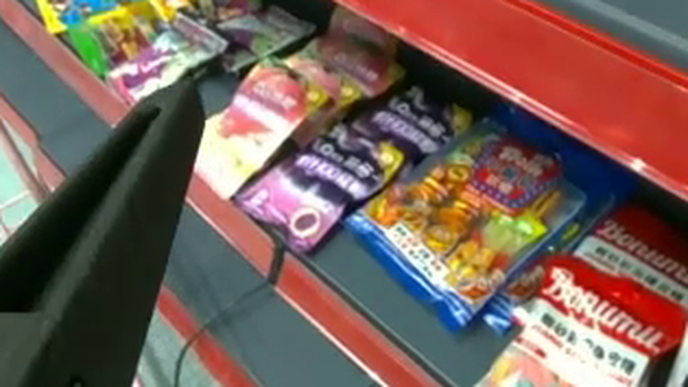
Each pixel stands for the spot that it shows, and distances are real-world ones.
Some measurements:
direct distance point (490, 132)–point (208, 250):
629 mm
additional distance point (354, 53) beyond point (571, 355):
326 mm
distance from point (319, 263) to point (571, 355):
252 mm
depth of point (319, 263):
714 mm
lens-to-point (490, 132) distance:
761 mm
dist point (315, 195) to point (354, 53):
241 mm
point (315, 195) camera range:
753 mm
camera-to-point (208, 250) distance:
1240 mm
